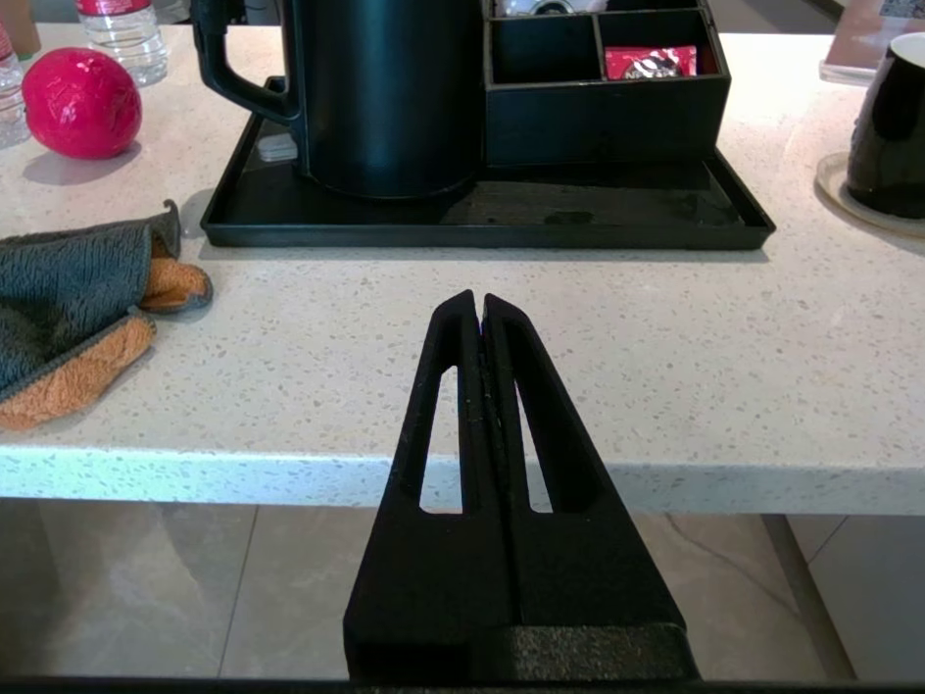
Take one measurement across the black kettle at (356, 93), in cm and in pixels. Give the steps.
Real span ~ 17.2 cm
Edge pixels: (219, 93), (482, 93)
Span in the image = 482 - 219 = 263 px
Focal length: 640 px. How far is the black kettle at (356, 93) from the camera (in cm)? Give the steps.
Depth = focal length * real span / span in the image = 640 * 17.2 / 263 = 41.9 cm
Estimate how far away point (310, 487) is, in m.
0.301
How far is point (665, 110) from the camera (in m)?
0.438
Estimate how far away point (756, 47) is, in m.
0.674
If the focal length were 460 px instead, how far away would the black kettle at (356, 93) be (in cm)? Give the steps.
Depth = focal length * real span / span in the image = 460 * 17.2 / 263 = 30.1 cm
